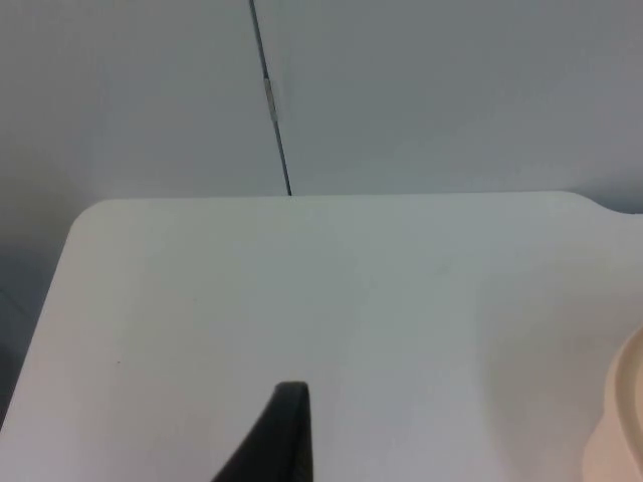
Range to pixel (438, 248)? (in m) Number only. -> 0.558
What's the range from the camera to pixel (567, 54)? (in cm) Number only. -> 45.8
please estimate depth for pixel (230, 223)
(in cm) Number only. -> 59.1
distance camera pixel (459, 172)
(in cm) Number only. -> 56.9
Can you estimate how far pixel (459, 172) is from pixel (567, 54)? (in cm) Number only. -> 14.3
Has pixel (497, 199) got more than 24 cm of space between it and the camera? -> Yes.
